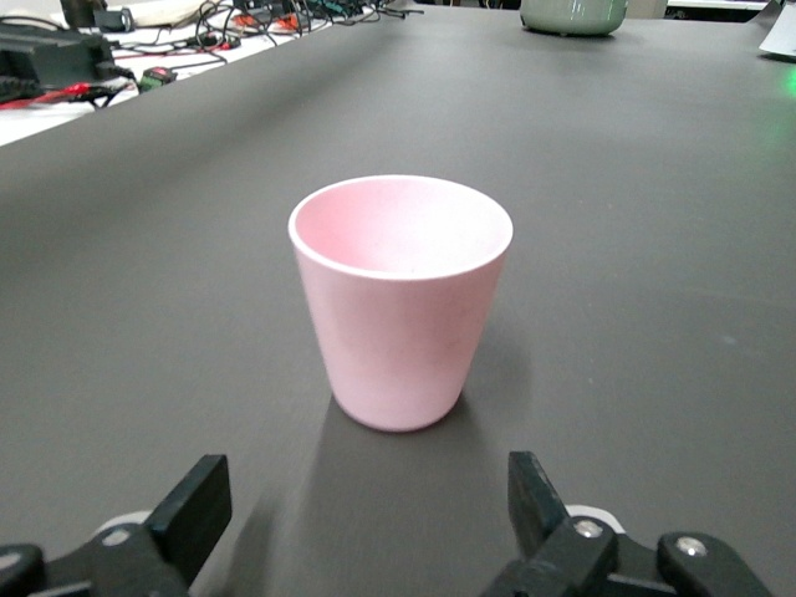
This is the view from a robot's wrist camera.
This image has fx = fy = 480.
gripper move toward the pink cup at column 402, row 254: 10 millimetres to the right, 79 millimetres up and 49 millimetres forward
